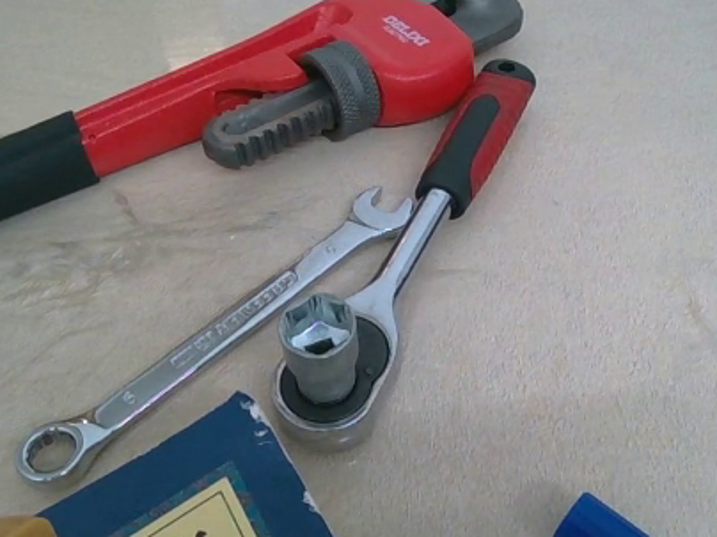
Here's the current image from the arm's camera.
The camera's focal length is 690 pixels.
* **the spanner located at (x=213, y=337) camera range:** 0.188 m.
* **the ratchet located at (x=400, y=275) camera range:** 0.190 m.
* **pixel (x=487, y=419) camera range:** 0.172 m.
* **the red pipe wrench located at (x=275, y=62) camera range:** 0.232 m.
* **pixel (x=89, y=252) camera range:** 0.214 m.
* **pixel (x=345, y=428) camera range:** 0.164 m.
